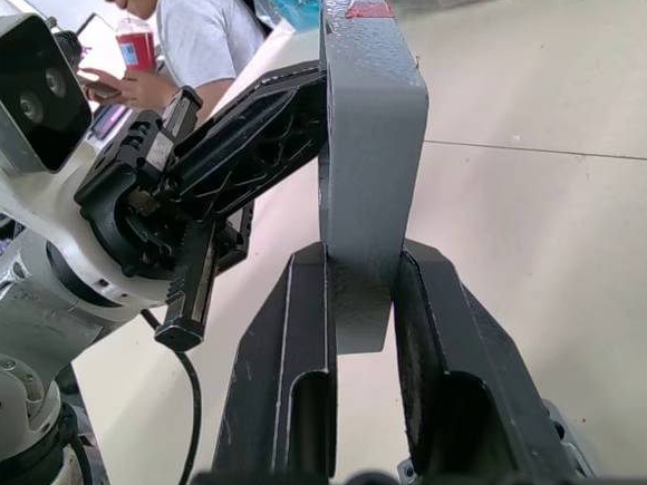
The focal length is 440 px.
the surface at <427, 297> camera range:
0.074 m
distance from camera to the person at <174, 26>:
0.878 m
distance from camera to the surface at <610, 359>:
0.191 m
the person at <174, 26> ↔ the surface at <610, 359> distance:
0.952 m
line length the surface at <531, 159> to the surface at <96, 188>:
0.243 m
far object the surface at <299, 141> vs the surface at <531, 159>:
the surface at <531, 159>
